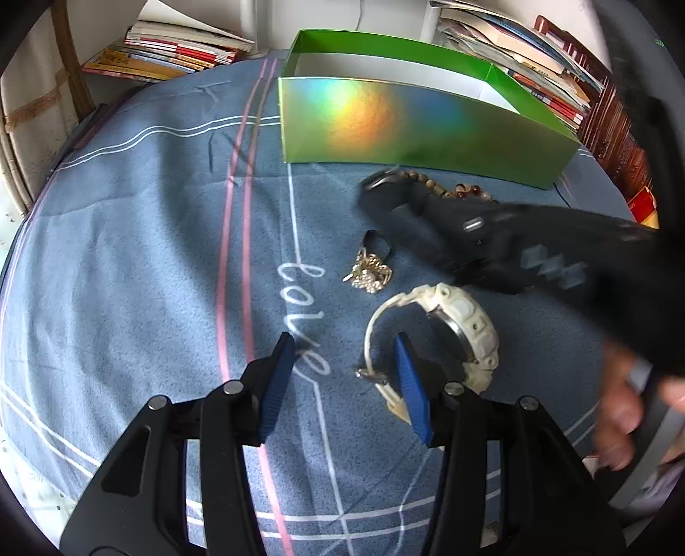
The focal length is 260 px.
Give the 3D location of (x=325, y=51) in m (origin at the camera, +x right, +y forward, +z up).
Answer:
(-0.021, 0.247, 0.279)

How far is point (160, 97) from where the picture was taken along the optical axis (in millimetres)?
261

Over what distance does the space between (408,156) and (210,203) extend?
15.3cm

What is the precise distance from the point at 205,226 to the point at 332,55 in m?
0.275

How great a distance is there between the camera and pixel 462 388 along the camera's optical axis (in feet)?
0.242

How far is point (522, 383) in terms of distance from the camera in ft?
0.402

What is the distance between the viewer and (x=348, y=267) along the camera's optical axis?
0.498 feet

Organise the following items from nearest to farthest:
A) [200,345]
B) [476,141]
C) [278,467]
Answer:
[278,467]
[200,345]
[476,141]

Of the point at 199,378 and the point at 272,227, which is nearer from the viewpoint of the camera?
the point at 199,378

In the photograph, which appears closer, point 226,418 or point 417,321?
point 226,418

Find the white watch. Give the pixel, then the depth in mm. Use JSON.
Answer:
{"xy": [467, 325], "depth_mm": 107}

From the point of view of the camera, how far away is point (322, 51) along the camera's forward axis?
0.247 meters

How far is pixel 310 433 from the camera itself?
10.7cm

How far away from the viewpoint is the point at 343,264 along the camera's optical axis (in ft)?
0.501

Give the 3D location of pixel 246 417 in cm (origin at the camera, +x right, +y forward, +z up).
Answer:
(-2.9, 6.7, -4.4)

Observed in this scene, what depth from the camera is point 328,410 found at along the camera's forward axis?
11.3cm

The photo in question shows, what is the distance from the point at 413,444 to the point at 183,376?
0.123 m

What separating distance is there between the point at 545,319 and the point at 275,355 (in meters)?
0.177
